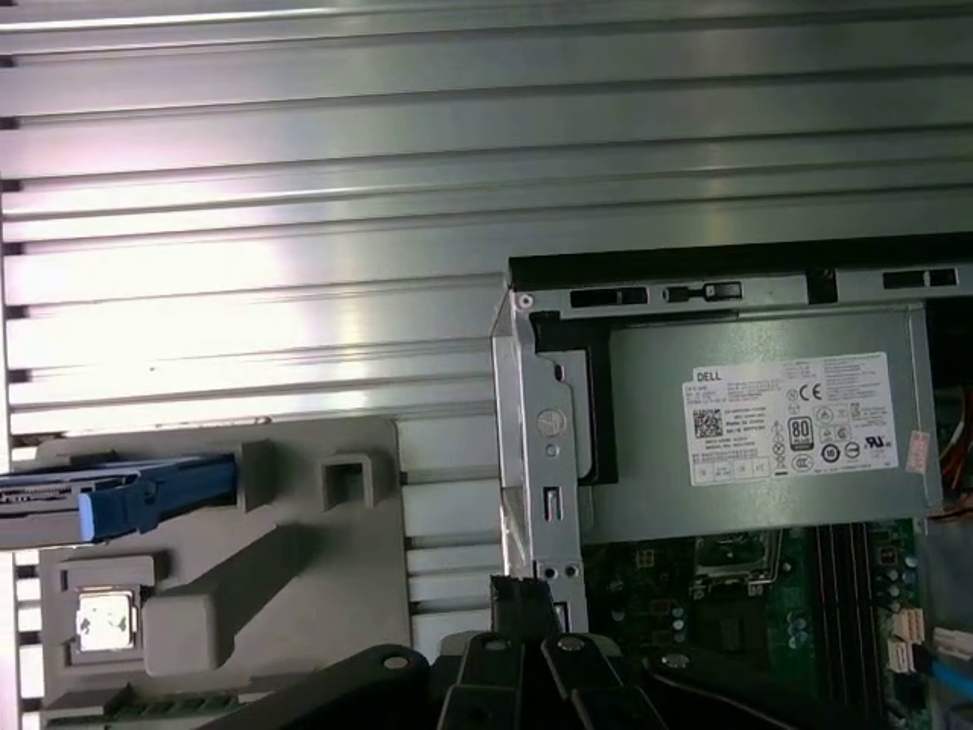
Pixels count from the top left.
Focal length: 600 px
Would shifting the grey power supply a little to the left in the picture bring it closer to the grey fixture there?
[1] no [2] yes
2
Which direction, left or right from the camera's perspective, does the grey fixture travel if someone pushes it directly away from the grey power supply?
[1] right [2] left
2
